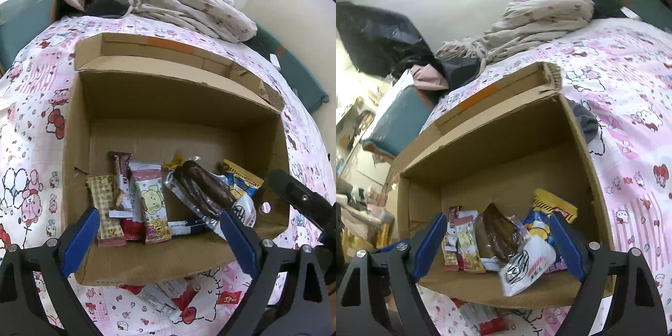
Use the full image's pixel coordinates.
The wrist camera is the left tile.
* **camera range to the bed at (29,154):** 179mm
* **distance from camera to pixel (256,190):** 227mm
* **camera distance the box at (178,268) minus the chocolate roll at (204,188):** -74mm
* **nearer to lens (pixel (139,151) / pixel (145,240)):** Pixel (145,240)
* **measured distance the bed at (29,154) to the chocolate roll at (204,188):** 270mm
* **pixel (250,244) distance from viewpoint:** 70mm
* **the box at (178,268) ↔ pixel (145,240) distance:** 65mm
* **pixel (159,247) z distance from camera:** 177mm
